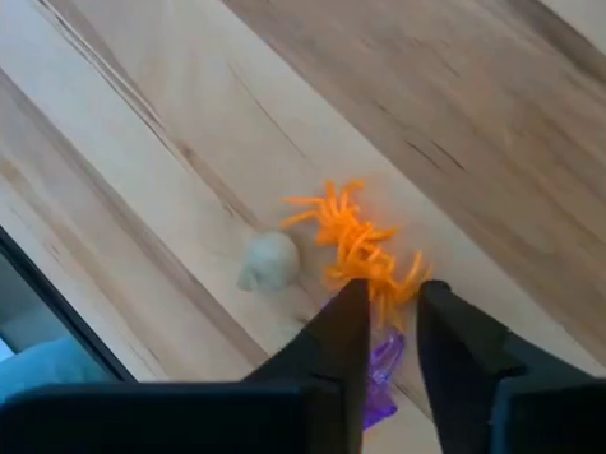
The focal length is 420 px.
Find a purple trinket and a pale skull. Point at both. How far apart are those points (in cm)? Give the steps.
Purple trinket: pixel (380, 375), depth ≈ 12.0 cm
Pale skull: pixel (267, 260), depth ≈ 11.5 cm
Gap in the image plane ≈ 4.6 cm
Depth gap = 12.0 - 11.5 = 0.5 cm
Distance = √(gap in the image plane² + depth gap²) = √(4.6² + 0.5²) = 4.6 cm
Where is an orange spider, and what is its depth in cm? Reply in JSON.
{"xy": [392, 287], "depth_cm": 10.8}
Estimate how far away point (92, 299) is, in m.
0.198
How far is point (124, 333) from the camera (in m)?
0.195
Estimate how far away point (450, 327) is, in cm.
7.6
